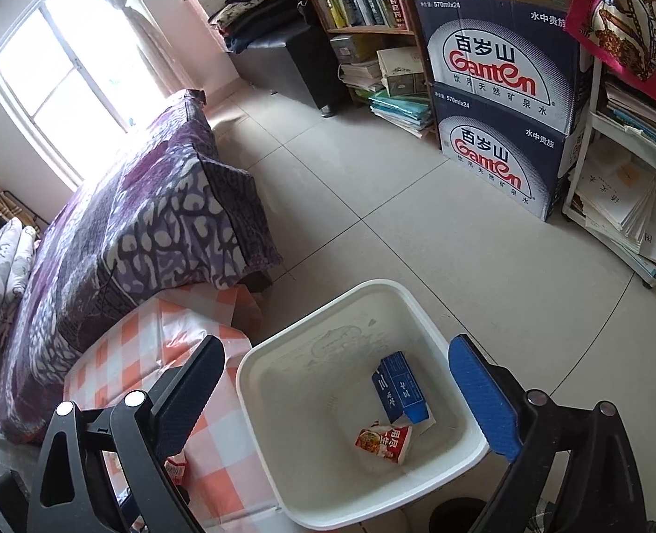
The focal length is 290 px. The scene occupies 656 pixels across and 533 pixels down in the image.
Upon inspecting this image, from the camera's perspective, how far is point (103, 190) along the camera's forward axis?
752 millimetres

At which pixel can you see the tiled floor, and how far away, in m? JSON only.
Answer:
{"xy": [431, 255], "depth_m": 0.597}

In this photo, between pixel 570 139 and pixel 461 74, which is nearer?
pixel 570 139

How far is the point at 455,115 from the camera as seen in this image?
1.868 feet

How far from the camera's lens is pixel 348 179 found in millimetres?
826

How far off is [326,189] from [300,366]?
1.939 ft

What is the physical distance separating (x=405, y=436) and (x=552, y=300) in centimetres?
38.3

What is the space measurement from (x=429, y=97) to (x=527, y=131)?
1.014 feet

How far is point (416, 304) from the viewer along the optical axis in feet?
0.917

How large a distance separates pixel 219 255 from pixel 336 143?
66.1cm

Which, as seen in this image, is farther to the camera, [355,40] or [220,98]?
[220,98]

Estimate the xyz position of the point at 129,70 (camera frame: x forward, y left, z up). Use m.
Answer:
(1.461, 1.597, 1.532)

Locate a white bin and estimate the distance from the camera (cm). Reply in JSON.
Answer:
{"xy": [287, 483], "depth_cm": 23.6}

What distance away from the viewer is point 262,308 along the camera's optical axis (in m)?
0.697

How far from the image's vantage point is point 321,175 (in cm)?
88.3

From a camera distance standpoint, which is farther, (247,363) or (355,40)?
(355,40)

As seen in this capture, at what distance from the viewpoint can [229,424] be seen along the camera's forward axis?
280 millimetres

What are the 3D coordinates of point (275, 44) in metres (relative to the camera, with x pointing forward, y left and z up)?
(0.846, 0.210, 0.848)

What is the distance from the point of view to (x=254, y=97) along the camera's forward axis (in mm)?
1637
